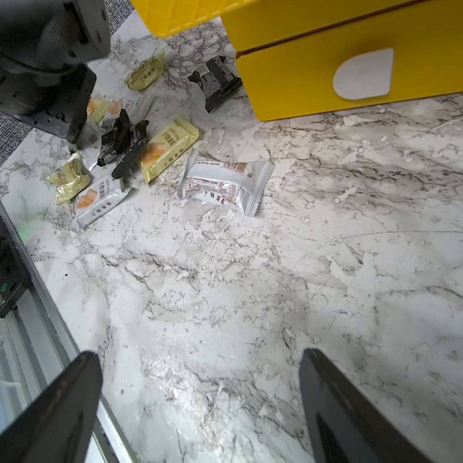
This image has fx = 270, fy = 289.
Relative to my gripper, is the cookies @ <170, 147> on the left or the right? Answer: left
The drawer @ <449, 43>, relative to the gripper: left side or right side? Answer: right
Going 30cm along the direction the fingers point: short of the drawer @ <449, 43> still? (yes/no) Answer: no
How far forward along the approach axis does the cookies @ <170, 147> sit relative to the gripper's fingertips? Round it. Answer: about 26cm
